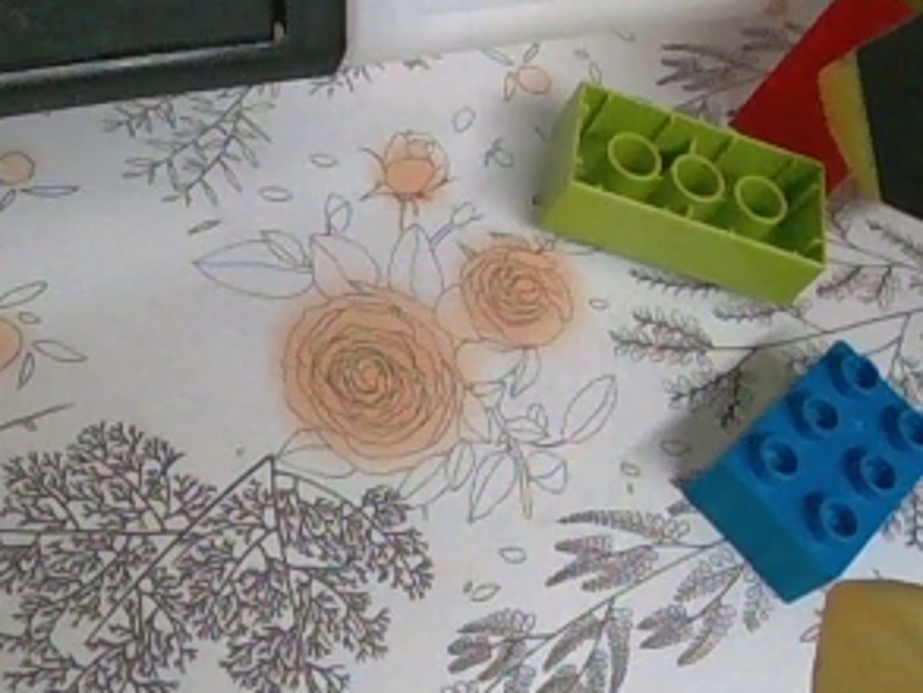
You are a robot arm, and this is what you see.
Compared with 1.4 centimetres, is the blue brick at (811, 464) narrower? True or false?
False

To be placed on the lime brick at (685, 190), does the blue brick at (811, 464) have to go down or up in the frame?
Up

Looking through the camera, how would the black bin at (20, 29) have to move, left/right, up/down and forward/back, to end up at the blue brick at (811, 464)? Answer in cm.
Right: 15.9 centimetres, down: 8.7 centimetres, forward: 1.5 centimetres

